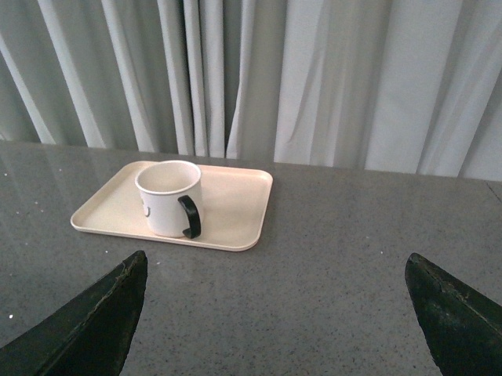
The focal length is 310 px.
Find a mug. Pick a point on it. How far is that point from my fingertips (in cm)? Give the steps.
Where the fingertips would meet: at (275, 261), depth ~ 10.0 cm
Mug: at (168, 184), depth ~ 50.5 cm
Ahead = object depth - fingertip depth = 50.5 - 10.0 = 40.5 cm
Right of the fingertips ~ -14.2 cm
Down from the fingertips ~ -3.4 cm
Straight-line distance = sqrt(ahead**2 + right**2 + down**2) = sqrt(40.5**2 + (-14.2)**2 + (-3.4)**2) = 43.1 cm
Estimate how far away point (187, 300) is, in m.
0.38
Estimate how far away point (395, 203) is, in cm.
54.8
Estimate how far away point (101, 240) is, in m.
0.47
